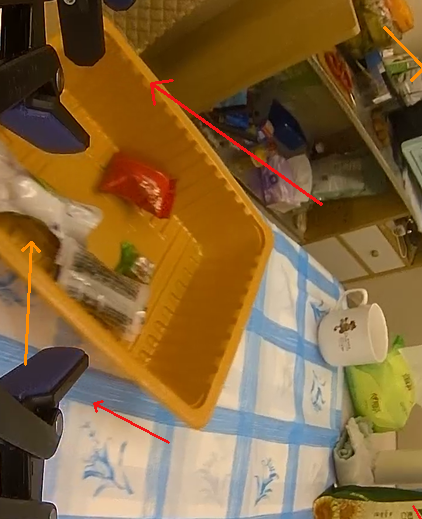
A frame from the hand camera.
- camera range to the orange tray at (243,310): 36.7cm
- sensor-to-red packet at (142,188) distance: 35.5cm
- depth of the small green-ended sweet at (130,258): 35.7cm
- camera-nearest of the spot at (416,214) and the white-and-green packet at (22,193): The white-and-green packet at (22,193)
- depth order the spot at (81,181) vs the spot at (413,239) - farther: The spot at (413,239)
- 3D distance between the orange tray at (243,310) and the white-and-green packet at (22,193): 20.2cm
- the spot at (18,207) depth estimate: 26.6cm
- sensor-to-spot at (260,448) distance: 45.0cm
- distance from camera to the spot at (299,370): 54.2cm
